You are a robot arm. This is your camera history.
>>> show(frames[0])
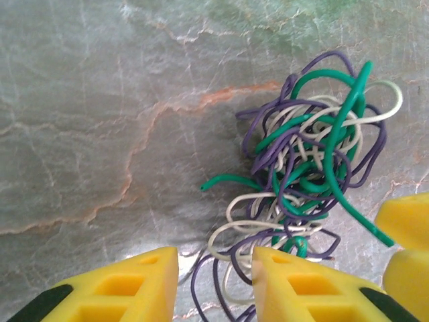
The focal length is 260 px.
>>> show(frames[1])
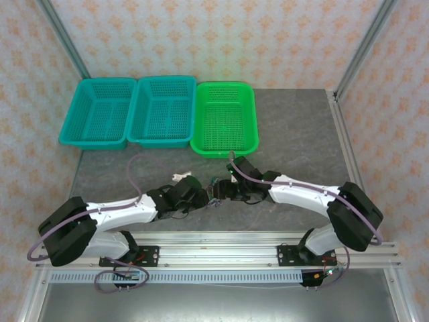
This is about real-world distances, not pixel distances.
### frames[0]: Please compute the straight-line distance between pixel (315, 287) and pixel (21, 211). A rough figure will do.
That's roughly 10 centimetres.

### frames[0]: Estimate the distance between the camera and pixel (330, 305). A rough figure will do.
The depth is 6 centimetres.

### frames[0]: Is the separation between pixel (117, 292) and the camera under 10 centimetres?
Yes.

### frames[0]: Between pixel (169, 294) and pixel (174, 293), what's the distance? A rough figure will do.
approx 1 centimetre

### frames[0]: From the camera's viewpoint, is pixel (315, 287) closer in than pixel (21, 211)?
Yes.

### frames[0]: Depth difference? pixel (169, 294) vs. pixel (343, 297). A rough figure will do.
Roughly 2 centimetres farther from the camera.

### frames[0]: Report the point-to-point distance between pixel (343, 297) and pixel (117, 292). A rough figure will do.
That's roughly 6 centimetres.

